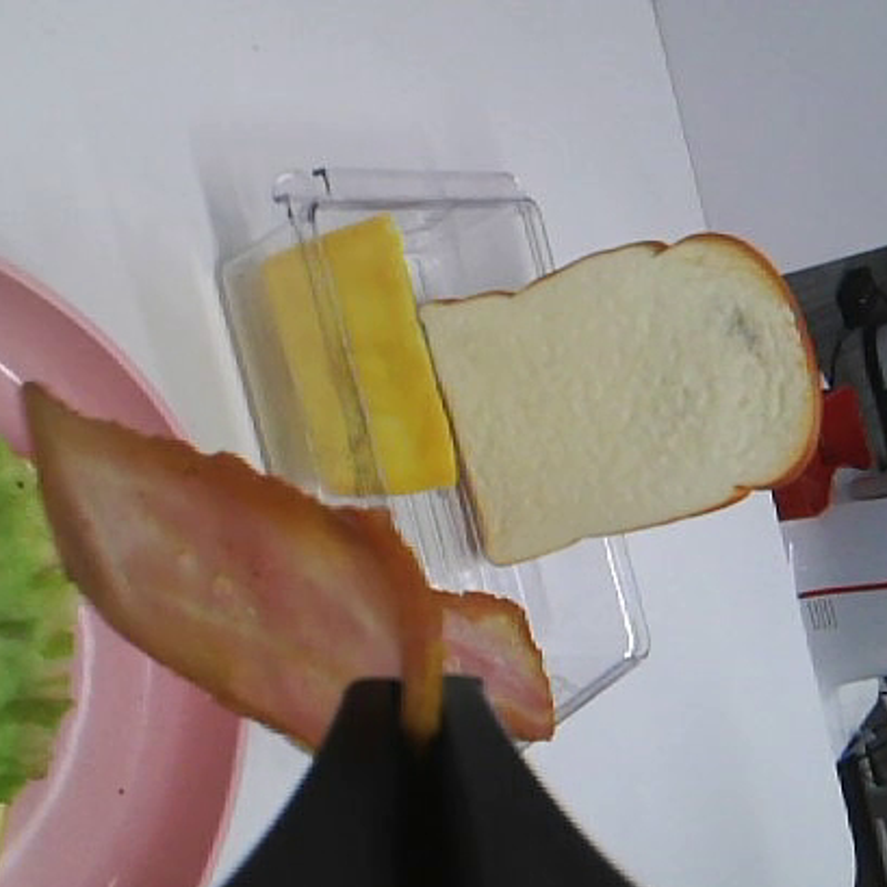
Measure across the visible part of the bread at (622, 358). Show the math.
Physical size ~ 9.9 cm
Edges: (594, 254), (667, 520)
Size in pixels = sqrt((667 - 594)**2 + (520 - 254)**2) = 276 px
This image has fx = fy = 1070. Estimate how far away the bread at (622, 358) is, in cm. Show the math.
Distance from the camera = focal length * physical size / size in pixels = 1070 * 9.9 / 276 = 38.4 cm
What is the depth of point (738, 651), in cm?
59.9
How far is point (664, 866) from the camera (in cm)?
50.2
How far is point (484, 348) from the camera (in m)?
0.406
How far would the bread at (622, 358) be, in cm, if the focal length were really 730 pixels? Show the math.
Distance from the camera = focal length * physical size / size in pixels = 730 * 9.9 / 276 = 26.2 cm
